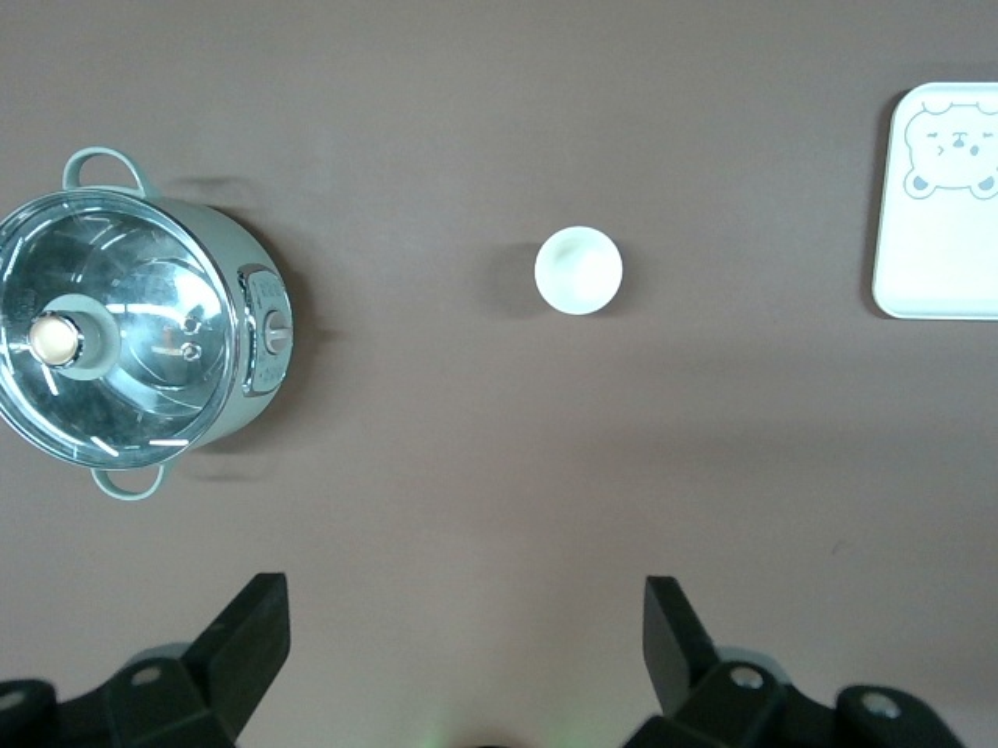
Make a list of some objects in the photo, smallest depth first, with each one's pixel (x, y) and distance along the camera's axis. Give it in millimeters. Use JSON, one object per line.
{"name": "white rectangular tray", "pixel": [937, 250], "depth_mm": 585}
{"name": "electric cooking pot", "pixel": [141, 329], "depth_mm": 589}

